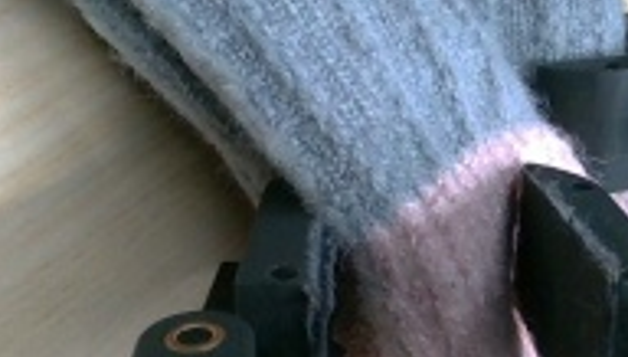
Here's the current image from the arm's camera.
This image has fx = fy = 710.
Q1. depth from camera for the point at (17, 54)
(in centimetres) Round it. Leave out the unit.
A1. 11

Q2. Which is at a greater distance from the camera, the point at (152, 309) or the point at (256, 93)?
A2. point at (152, 309)

Q3. Please compare the point at (181, 355) and the point at (397, 4) and say which is nearer to the camera.
A3. point at (181, 355)

Q4. What is the depth value of the point at (554, 237) in centimetres? Round it. Leave out the unit.
A4. 8

Q5. I'd like to know the distance between the point at (152, 309) and the point at (256, 93). (in centimetres) Round it. Leave out the unit.
A5. 4

Q6. Can you measure the point at (181, 355) to the point at (397, 4) in centimetres? Round it. Leave out the unit.
A6. 6

Q7. depth from camera for the point at (63, 201)
(in centimetres) Round it. Leave out the unit.
A7. 11

